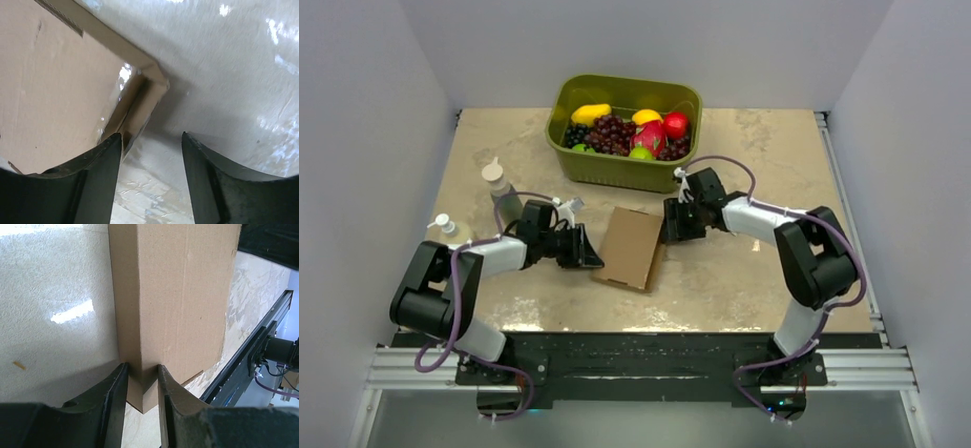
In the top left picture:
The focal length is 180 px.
Seen from the wrist camera, the box seen at (56, 88) is offset from the fingertips by 7.2 centimetres to the left.
Projected onto the approach axis, the distance from the fingertips to the box seen at (56, 88) comes to 2.2 centimetres.
